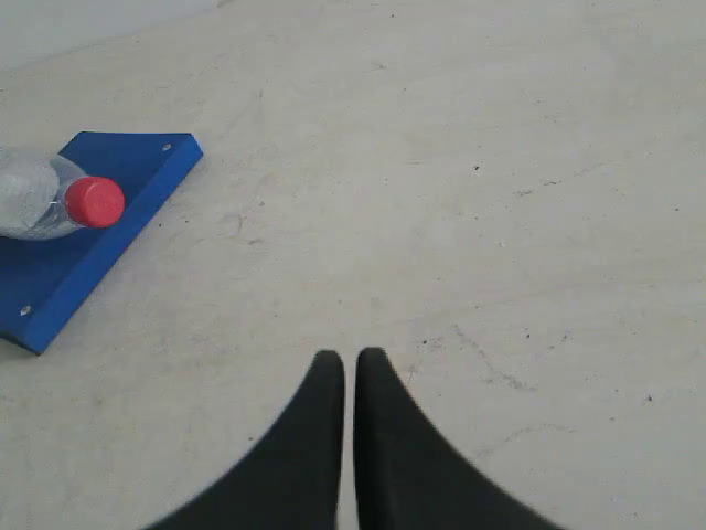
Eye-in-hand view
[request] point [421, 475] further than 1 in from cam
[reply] Yes
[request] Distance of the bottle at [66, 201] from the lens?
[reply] Its depth is about 342 mm.
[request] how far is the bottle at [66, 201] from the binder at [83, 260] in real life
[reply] Roughly 45 mm.
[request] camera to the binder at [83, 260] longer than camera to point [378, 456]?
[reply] Yes
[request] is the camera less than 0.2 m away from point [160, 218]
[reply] No
